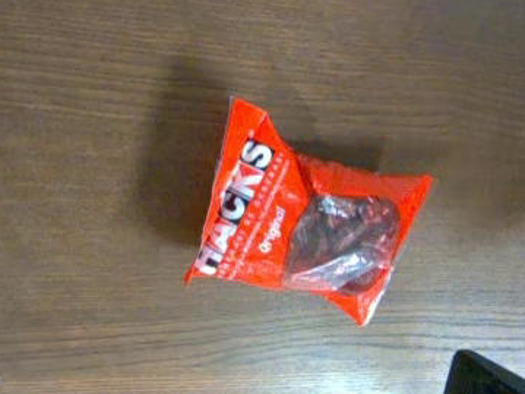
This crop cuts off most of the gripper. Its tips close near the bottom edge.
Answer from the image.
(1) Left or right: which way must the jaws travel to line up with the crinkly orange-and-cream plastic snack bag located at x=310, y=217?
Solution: Right
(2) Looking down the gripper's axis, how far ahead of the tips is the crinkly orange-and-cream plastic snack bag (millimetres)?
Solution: 201 mm
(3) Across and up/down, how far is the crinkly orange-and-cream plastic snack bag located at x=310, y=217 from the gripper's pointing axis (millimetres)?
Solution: Right by 60 mm, then down by 64 mm
